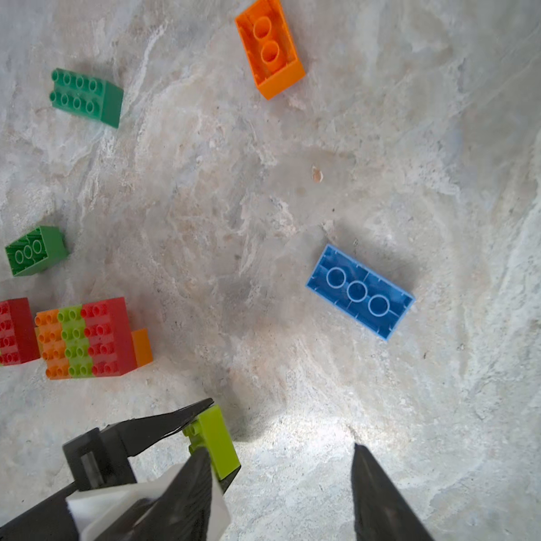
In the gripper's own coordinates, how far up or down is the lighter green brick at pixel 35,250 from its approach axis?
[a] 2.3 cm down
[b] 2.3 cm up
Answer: [a]
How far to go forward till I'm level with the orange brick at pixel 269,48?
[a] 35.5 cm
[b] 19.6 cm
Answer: [b]
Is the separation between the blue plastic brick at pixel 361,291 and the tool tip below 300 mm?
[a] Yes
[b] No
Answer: [a]
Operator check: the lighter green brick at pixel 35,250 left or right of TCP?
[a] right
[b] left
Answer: [b]
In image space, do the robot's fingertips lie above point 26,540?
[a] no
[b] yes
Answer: [b]
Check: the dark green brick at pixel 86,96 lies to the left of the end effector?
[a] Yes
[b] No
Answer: [a]
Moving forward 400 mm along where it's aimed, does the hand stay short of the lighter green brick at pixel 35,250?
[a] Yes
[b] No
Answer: [b]
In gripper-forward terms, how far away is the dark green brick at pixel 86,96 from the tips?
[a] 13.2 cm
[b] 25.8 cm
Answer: [b]
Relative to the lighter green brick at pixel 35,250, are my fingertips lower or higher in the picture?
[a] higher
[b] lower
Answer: [b]
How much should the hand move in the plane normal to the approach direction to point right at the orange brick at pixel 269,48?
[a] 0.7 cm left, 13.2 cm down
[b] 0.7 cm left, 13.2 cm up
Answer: [b]
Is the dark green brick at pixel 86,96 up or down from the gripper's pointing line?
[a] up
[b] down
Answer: [a]
